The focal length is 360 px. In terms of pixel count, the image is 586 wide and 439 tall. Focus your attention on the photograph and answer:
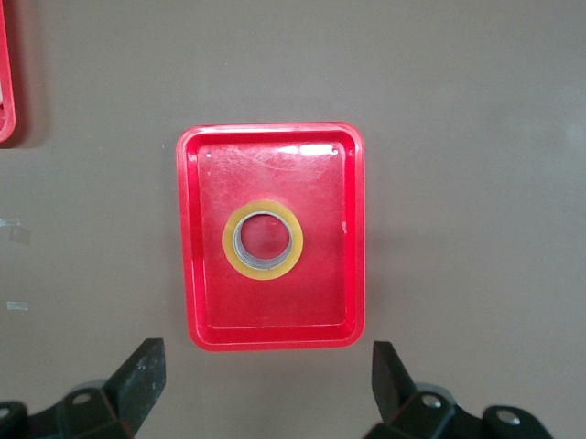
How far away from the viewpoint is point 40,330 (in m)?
0.56

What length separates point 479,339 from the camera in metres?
0.57

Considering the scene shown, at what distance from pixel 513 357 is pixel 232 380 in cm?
46.1

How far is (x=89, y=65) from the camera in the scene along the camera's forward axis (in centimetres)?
51.0

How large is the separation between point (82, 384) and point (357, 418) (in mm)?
453

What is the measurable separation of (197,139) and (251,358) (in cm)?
35.0

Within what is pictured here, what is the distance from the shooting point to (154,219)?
0.54 metres

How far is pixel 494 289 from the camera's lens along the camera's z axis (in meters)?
0.56

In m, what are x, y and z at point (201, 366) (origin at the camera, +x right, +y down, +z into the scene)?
(-0.151, 0.235, 0.569)

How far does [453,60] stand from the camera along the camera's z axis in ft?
1.70

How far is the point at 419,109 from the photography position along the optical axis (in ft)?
1.72

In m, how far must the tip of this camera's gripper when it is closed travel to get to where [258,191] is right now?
0.39

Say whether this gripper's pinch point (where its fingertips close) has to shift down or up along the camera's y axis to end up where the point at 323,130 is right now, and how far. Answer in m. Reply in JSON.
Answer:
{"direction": "up", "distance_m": 0.189}

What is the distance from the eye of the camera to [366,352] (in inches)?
22.44

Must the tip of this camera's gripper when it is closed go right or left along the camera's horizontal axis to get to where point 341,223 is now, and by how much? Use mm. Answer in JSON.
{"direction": "right", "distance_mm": 82}

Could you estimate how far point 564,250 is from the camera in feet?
1.82

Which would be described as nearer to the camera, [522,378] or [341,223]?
[341,223]

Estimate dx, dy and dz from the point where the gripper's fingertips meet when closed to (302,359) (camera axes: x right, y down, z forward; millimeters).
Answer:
(22, 165, 406)

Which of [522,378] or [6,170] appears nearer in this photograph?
[6,170]

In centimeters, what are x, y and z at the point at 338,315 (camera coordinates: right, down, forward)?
(6.8, 15.0, 56.0)

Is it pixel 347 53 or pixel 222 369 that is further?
pixel 222 369

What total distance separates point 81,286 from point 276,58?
0.46 metres

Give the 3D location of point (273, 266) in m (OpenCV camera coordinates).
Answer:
(-0.031, 0.065, 0.504)

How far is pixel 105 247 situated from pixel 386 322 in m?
0.46

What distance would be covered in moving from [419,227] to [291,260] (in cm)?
20.8
